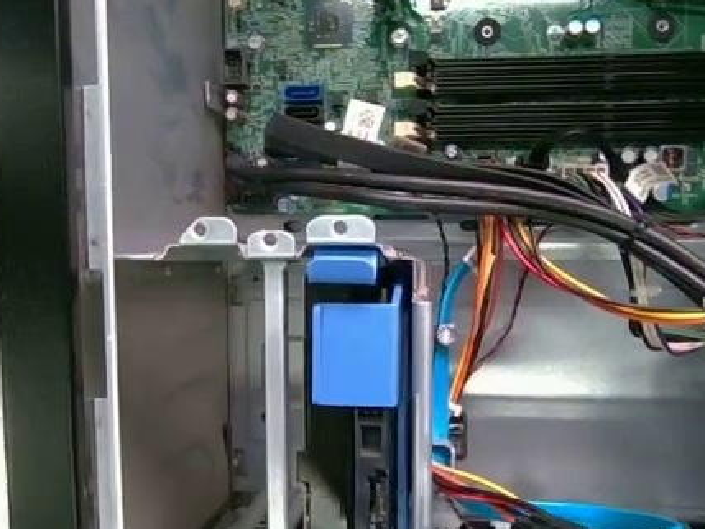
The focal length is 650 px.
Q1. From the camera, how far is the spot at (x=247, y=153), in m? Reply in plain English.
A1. 0.310 meters.

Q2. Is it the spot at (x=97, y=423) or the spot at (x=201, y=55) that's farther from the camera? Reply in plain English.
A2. The more distant is the spot at (x=201, y=55).

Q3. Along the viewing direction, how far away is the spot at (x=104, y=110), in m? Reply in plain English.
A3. It's 0.162 meters away.

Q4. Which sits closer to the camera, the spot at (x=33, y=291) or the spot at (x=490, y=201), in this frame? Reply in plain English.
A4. The spot at (x=33, y=291) is the nearer one.

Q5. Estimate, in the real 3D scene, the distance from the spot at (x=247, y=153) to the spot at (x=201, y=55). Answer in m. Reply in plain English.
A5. I'd say 0.047 meters.

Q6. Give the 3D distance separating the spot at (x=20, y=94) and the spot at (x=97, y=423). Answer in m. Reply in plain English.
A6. That's roughly 0.081 meters.

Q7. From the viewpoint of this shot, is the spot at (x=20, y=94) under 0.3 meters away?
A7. Yes.

